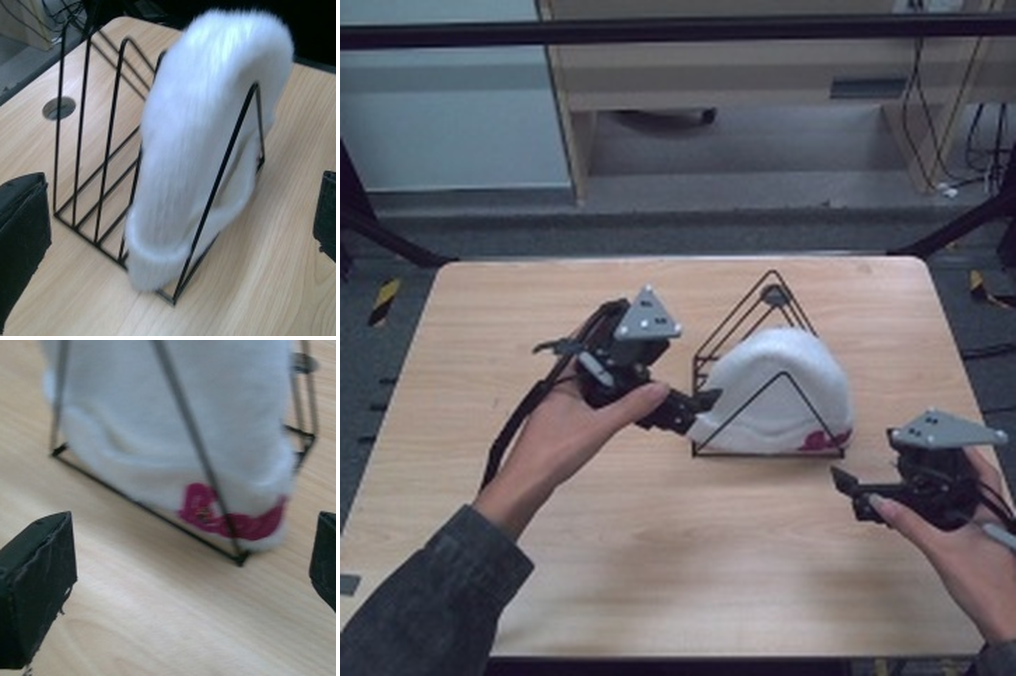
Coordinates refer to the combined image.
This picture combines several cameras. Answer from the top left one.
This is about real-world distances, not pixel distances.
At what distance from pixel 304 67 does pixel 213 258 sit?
12.65 inches

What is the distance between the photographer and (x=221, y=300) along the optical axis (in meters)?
0.273

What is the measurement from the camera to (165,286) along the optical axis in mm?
280

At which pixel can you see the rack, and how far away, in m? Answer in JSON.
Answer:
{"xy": [90, 140], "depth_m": 0.389}

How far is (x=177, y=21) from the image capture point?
5.195 feet

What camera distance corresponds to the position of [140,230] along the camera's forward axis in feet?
0.736

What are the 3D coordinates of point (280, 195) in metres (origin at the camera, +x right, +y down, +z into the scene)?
(0.120, 0.029, 0.332)

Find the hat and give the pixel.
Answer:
[205,140]

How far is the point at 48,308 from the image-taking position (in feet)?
0.894

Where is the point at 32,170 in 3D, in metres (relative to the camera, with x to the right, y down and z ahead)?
(-0.168, 0.003, 0.367)

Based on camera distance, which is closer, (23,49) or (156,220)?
(156,220)

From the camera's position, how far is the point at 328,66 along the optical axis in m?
1.284

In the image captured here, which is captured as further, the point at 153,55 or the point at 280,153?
the point at 153,55

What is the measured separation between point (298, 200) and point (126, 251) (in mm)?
187

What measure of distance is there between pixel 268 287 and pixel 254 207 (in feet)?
0.264

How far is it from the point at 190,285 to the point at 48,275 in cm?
13.9

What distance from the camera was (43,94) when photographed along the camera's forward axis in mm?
448

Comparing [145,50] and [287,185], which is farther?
[145,50]

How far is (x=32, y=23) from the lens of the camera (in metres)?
1.460
